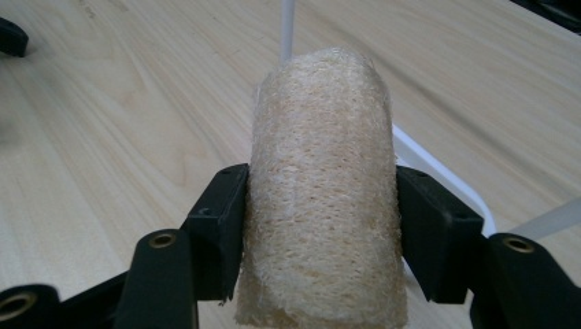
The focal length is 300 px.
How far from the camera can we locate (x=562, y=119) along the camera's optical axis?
226 millimetres

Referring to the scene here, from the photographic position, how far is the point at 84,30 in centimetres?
24.9

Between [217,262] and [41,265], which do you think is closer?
[217,262]

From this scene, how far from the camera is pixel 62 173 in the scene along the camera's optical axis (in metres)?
0.181

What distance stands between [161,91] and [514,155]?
0.841 feet

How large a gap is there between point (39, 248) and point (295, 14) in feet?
0.847

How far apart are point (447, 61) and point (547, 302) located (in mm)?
250

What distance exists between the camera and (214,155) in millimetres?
193

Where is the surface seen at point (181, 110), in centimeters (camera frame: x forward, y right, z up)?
(21.0, -7.7, 3.8)

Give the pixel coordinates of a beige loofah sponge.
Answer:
(319,185)

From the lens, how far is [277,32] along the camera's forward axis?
0.853 ft

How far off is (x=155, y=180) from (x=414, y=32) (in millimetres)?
252

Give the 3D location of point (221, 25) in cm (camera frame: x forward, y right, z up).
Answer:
(26.0, -6.0, 12.2)

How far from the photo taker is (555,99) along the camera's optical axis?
23.6 centimetres

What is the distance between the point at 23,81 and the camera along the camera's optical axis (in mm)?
217

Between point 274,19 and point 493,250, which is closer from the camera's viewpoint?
point 493,250

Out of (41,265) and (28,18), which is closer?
(41,265)

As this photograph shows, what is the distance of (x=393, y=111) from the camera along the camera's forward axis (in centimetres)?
22.1
